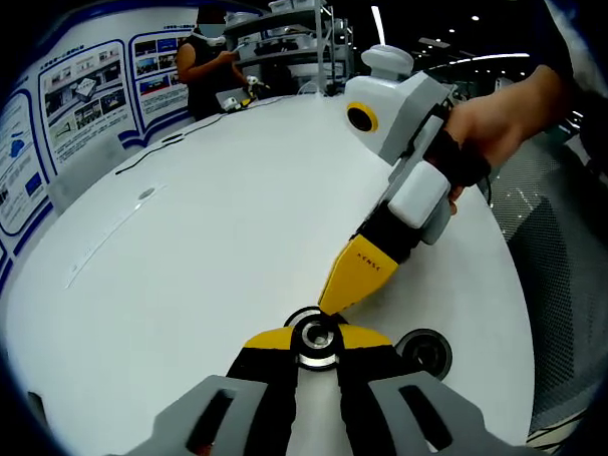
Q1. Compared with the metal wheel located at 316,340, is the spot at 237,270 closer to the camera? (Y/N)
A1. N

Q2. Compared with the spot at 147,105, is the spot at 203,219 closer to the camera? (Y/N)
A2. Y

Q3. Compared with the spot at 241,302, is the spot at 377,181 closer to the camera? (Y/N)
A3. N

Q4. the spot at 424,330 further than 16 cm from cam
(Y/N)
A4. N

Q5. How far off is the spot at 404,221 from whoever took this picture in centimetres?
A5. 9.3

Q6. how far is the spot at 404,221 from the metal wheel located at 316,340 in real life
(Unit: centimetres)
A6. 9.1

